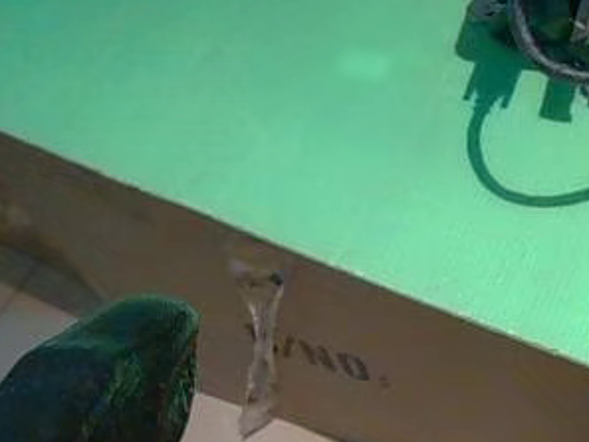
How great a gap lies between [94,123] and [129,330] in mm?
329

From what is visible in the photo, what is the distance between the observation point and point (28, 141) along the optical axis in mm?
402

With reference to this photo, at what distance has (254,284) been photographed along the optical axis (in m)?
0.435

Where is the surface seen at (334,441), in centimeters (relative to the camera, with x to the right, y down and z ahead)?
(4.4, 23.6, 84.4)

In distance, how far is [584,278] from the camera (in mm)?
304

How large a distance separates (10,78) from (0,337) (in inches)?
25.05

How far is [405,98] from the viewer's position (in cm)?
37.2

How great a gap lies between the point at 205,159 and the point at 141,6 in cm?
11.4

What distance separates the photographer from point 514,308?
0.998 feet

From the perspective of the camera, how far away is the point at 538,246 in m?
0.316

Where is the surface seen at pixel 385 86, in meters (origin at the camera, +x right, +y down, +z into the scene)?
(0.044, -0.062, 0.379)

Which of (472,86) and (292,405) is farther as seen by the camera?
(292,405)

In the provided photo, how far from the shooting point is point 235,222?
35.3 centimetres

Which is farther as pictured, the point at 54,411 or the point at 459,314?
the point at 459,314

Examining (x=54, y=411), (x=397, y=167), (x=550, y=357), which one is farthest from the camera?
(x=397, y=167)

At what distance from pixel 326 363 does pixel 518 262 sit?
314 mm

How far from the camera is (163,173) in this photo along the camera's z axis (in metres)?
0.375

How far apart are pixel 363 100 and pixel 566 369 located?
15.5cm

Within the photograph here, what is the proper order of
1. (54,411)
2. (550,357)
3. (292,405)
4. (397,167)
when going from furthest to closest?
(292,405)
(397,167)
(550,357)
(54,411)

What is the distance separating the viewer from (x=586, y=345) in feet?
0.950

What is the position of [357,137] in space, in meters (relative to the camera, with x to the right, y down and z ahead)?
(0.030, -0.036, 0.365)
